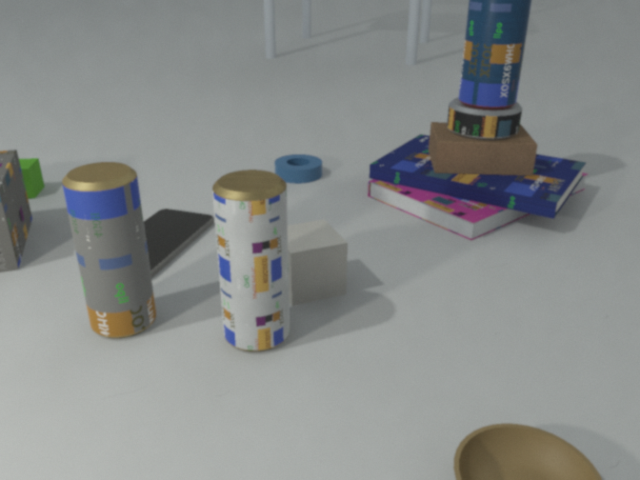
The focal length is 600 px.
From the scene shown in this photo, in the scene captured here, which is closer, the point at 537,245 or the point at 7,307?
the point at 7,307

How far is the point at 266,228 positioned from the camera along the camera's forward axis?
0.420 meters

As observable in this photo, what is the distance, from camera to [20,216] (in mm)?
623

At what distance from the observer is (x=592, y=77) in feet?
4.625

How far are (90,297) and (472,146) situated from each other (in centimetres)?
45.0

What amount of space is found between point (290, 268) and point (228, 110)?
2.268ft

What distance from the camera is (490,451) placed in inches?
14.44

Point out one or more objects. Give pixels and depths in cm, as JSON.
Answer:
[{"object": "can", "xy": [252, 258], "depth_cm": 42.7}, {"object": "box", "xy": [481, 153], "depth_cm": 69.9}, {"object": "book", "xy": [483, 188], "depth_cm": 67.5}]

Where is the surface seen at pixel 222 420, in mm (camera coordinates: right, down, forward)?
(-65, 121, 401)

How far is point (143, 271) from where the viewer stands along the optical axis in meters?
0.471

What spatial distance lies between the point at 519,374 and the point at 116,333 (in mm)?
311

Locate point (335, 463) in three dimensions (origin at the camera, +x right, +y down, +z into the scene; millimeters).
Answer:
(10, 137, 369)

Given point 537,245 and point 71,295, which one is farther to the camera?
point 537,245

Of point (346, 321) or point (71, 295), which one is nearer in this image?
point (346, 321)

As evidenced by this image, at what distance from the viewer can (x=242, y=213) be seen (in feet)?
1.349

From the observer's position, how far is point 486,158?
0.701 m

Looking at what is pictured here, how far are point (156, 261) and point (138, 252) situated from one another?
0.123 meters

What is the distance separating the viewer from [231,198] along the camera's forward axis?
16.07 inches
